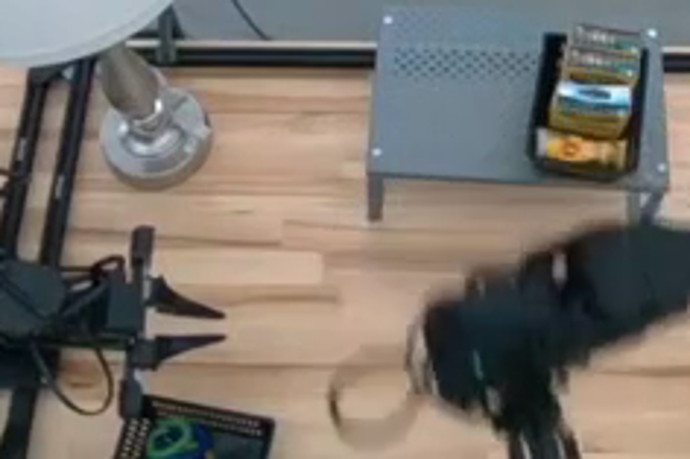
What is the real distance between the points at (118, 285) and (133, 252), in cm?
6.8
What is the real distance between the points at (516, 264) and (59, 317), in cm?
42.1
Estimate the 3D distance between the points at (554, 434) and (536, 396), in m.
0.034
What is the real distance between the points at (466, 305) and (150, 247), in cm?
39.9
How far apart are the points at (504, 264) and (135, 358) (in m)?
0.359
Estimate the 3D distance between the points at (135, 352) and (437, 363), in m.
0.321
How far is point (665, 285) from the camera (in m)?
0.596
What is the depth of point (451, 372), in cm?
70.5
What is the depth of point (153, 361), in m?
0.869
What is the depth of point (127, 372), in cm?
88.3
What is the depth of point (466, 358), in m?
0.632
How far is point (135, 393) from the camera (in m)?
0.856
